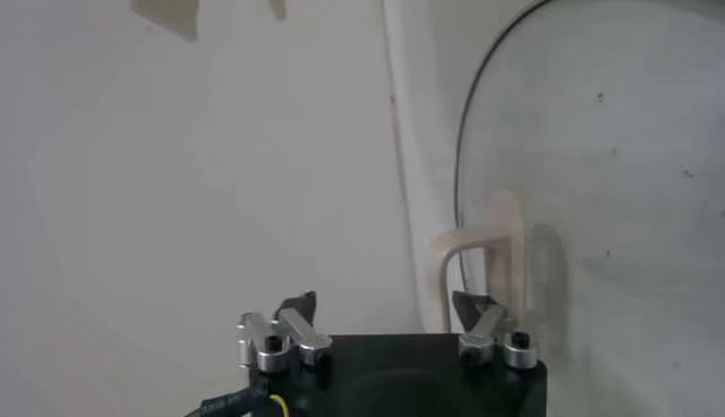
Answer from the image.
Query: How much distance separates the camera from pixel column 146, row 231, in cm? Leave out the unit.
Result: 54.6
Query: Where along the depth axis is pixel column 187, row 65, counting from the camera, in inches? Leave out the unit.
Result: 19.9
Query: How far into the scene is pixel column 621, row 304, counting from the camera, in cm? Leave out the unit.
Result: 15.8
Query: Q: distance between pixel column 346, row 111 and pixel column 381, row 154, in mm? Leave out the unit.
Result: 81
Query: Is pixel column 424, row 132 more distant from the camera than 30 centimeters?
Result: Yes
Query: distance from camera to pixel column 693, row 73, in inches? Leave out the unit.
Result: 4.4
